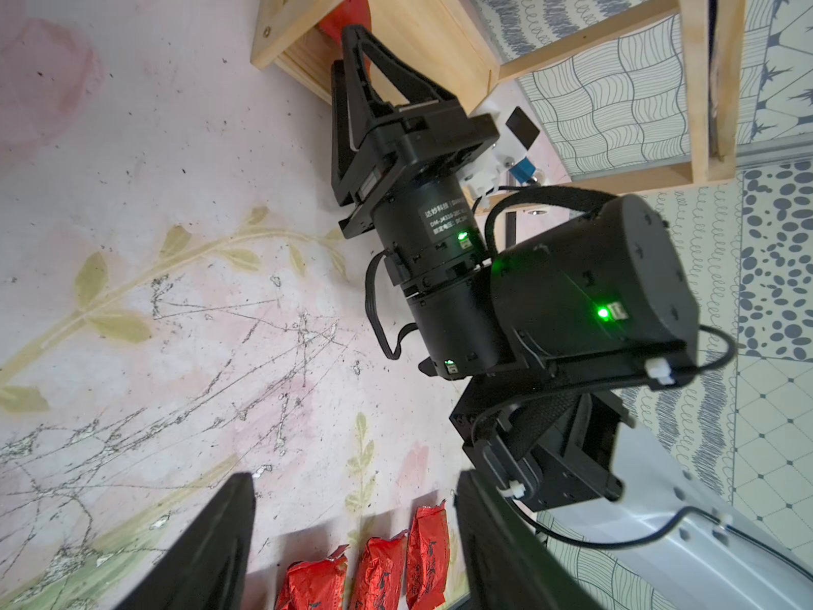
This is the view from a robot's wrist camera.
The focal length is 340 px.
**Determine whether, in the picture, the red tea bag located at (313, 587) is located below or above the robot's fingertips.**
below

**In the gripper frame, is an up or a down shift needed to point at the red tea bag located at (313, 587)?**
down

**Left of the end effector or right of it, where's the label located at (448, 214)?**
right

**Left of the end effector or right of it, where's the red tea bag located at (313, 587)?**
left

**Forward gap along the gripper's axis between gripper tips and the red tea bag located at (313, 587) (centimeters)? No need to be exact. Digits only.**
7

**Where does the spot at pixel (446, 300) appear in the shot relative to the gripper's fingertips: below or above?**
above

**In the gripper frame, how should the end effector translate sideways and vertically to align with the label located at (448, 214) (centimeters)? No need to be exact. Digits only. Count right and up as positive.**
(5, 4)

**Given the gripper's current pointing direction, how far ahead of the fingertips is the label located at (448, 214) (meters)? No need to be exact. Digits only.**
0.12

